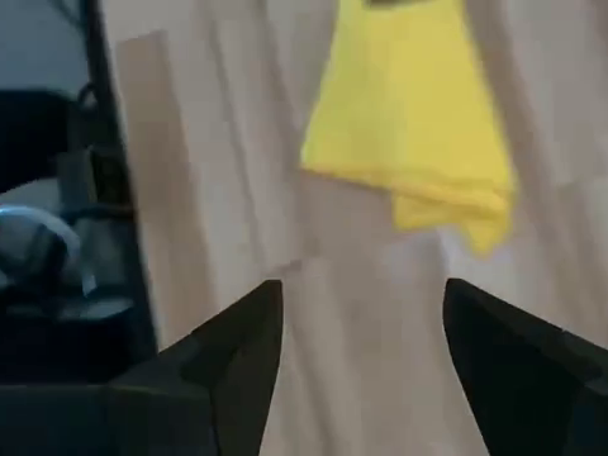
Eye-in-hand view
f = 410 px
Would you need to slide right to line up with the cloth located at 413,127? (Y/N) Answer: Y
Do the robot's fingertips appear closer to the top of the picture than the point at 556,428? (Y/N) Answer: Y
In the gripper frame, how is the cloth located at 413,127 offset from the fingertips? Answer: right 50 millimeters, up 21 millimeters, forward 205 millimeters
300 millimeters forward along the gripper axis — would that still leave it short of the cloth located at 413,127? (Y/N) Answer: N
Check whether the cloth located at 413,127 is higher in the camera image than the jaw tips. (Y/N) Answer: Y
